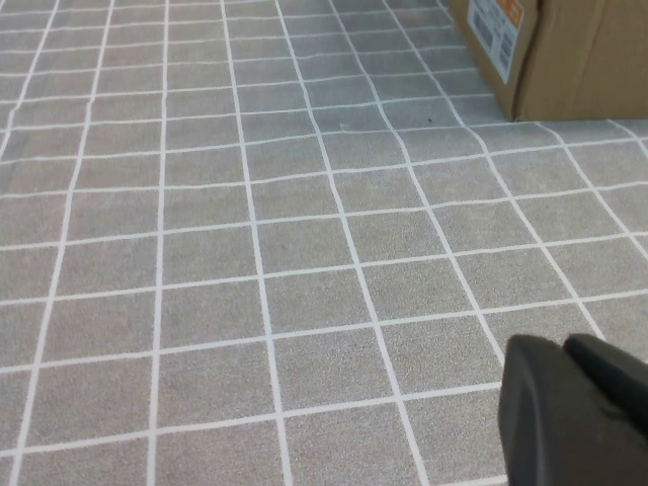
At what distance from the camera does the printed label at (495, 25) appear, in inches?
~16.5 in.
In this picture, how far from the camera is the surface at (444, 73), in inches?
~17.8 in.
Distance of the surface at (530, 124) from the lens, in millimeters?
~401 mm.
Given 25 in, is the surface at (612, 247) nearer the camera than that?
Yep.
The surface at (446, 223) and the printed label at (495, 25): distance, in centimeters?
~17.4 cm.
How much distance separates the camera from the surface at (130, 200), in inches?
~13.4 in.
